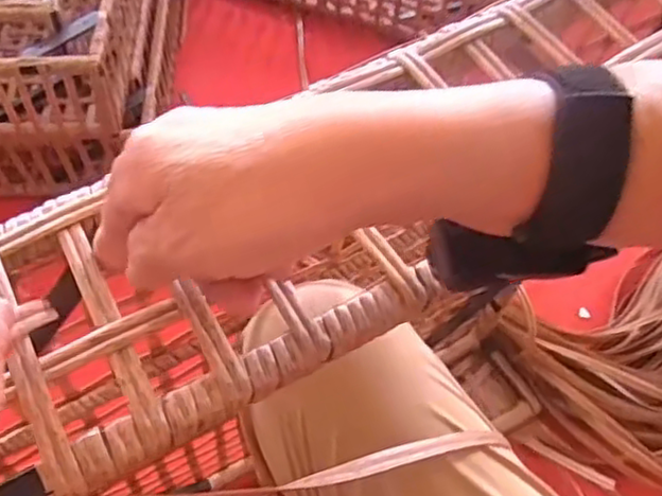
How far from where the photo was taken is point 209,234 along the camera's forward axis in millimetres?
235

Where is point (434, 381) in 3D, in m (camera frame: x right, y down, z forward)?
(0.066, 0.089, 0.471)

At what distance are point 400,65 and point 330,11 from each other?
44.39 inches

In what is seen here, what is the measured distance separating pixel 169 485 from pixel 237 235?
63.7 centimetres

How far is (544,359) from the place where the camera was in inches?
38.06

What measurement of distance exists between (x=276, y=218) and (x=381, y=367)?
0.248m

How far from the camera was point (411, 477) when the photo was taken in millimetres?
436

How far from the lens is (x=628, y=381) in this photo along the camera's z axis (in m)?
0.963

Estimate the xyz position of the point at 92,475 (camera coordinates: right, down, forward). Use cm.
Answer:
(-9.4, 8.9, 26.3)

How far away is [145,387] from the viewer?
280 millimetres

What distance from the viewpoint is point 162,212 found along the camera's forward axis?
0.239 metres

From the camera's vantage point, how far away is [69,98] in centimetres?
95.4

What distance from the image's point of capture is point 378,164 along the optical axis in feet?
0.756

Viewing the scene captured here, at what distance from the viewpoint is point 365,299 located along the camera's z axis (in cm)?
31.4

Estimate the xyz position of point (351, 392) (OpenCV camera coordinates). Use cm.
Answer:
(1.2, 9.5, 45.9)
